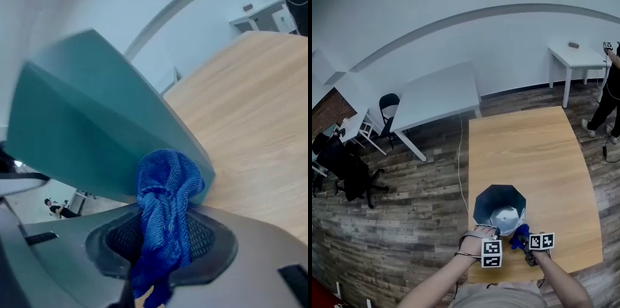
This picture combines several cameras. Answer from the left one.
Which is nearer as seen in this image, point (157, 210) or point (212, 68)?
point (157, 210)

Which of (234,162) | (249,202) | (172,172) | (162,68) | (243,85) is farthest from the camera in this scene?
(162,68)

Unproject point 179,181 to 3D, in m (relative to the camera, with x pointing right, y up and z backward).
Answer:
(0.022, -0.024, -0.095)

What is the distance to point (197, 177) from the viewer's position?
0.10 metres

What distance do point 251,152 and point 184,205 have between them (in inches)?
6.95

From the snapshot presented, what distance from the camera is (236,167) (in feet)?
0.57

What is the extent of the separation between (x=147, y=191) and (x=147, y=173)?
17mm

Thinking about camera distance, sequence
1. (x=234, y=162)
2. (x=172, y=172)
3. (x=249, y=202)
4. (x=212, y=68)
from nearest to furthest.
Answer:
1. (x=172, y=172)
2. (x=249, y=202)
3. (x=234, y=162)
4. (x=212, y=68)

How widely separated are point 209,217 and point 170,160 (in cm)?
5.6

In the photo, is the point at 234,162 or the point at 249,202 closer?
the point at 249,202

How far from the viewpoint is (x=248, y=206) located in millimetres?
138

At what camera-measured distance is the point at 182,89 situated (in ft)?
1.99

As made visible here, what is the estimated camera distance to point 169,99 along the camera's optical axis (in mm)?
695

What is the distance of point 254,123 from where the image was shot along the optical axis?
17.4 cm

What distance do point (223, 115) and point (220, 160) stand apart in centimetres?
12.9

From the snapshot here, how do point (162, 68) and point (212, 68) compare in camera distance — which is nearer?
point (212, 68)

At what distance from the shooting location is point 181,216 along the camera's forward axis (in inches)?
2.99

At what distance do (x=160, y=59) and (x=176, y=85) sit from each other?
4.480 ft

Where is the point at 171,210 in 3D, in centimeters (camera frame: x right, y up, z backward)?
(1.2, -4.3, -8.0)

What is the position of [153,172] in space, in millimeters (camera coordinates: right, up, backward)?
(-1, -17, -103)

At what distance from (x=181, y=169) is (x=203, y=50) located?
7.238 ft

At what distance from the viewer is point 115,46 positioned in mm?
1387

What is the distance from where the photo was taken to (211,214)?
0.237 ft
